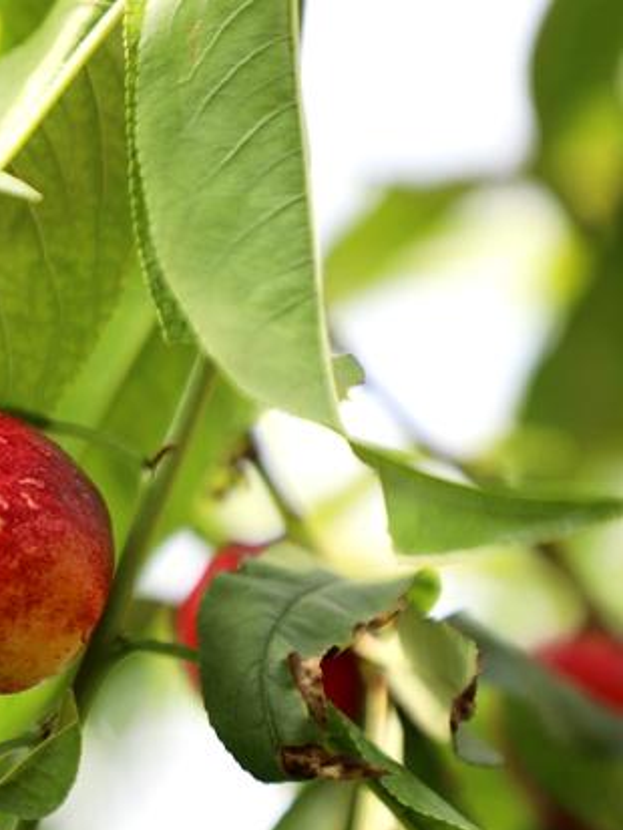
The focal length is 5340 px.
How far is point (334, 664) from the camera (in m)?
0.989
